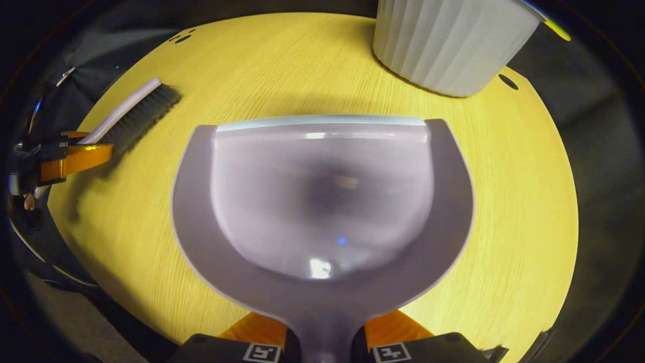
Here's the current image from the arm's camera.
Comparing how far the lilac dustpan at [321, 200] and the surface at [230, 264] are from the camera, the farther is the lilac dustpan at [321, 200].
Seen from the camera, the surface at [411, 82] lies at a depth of 10 inches.
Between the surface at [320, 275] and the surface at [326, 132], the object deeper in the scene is the surface at [326, 132].
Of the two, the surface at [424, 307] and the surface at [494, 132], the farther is the surface at [494, 132].
